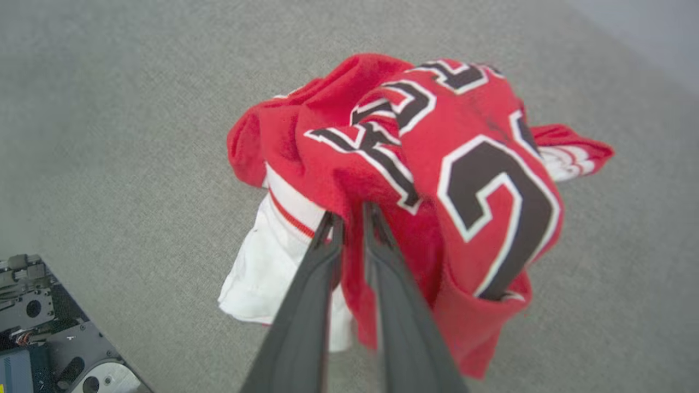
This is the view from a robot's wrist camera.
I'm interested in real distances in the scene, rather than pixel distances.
A straight line from point 177,356 to point 207,187 would be five inches long.
Seen from the camera, point 258,270 lies at a depth of five inches.
The range from the camera to point 519,70 is nine inches.
The Euclidean distance from point 519,70 to point 625,222 measures six inches.
Point 621,290 lies at a distance from point 585,107 of about six inches.
The depth at point 585,107 is eight inches.
The distance from the camera to point 621,290 is seven inches.
